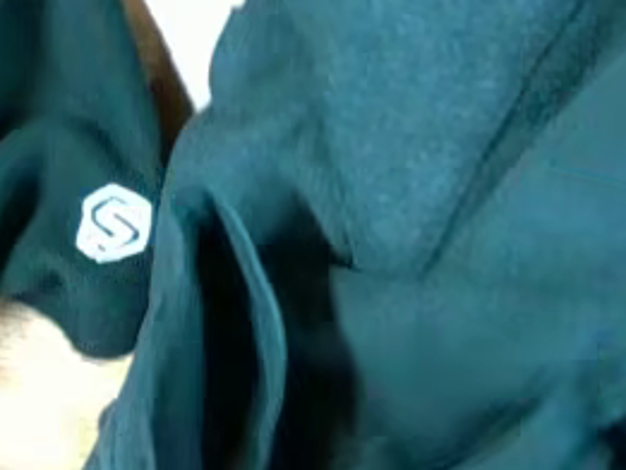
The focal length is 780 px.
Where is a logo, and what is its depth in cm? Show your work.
Location: (113, 209)
Edge pixels: (109, 261), (121, 188)
Span in pixels = √((121 - 109)² + (261 - 188)²) = 74 px
Actual span ≈ 1.7 cm
Distance = focal length · actual span / span in pixels = 780 · 1.7 / 74 = 17.9 cm
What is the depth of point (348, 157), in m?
0.143
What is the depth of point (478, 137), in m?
0.137
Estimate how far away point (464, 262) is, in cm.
14.7
